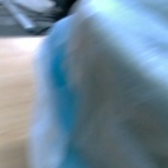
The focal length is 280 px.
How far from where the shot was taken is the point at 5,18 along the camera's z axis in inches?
77.23

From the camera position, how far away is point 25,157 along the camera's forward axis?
1.028ft

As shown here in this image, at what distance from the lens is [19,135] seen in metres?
0.336

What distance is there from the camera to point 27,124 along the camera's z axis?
35.5 centimetres

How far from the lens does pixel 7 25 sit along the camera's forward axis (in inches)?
74.39
